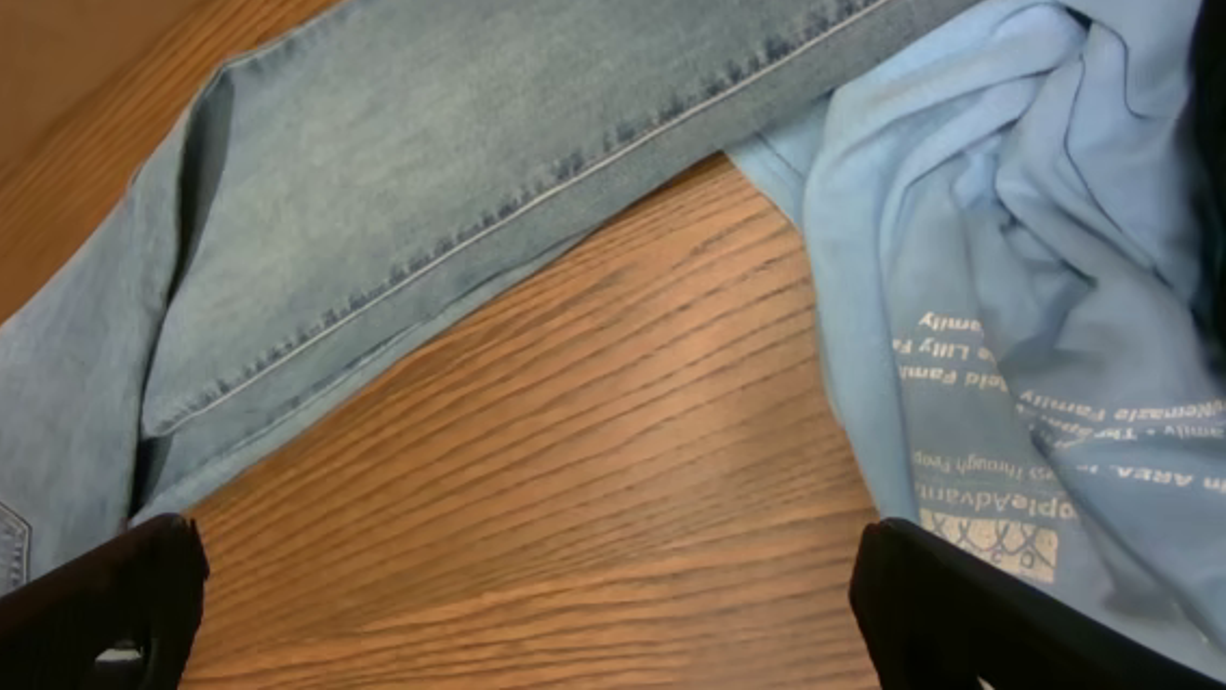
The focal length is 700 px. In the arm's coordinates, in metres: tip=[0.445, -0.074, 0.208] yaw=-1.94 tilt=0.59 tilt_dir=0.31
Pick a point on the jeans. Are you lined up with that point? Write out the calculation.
Jeans: pixel (401, 152)
Going straight down, the gripper lands at: (728, 392)
Error right in the picture ~ -0.165 m
Error up in the picture ~ 0.115 m
Picture right, in the arm's axes = (cos(yaw), sin(yaw)) = (cos(-1.94), sin(-1.94)) = (-0.361, -0.933)
Picture up, in the arm's axes = (-sin(yaw), cos(yaw)) = (0.933, -0.361)
Move = error right * picture right + error up * picture up = -0.165 * (-0.361, -0.933) + 0.115 * (0.933, -0.361) = (0.167, 0.112) m
New position = tip + move = (0.445, -0.074) + (0.167, 0.112) = (0.612, 0.038) m
Distance to move = sqrt(0.167**2 + 0.112**2) = 0.201 m
Lined up (within 0.02 m)? 0.201 >= 0.02, so no
